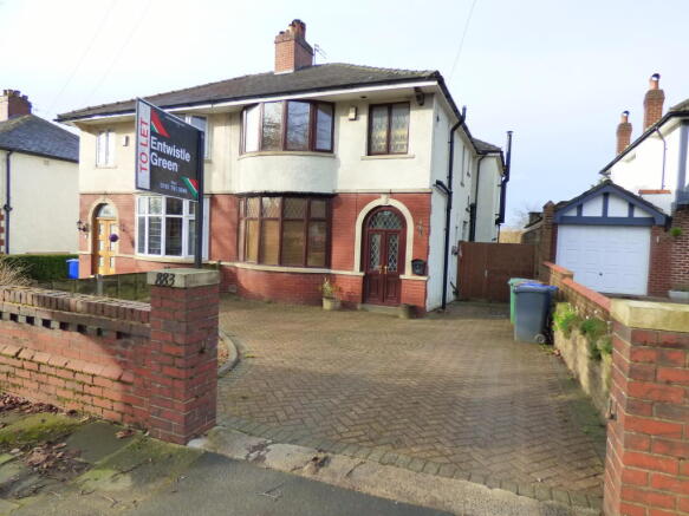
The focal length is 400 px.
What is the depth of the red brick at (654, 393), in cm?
195.5
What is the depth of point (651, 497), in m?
1.942
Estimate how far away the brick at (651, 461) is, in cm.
197.1
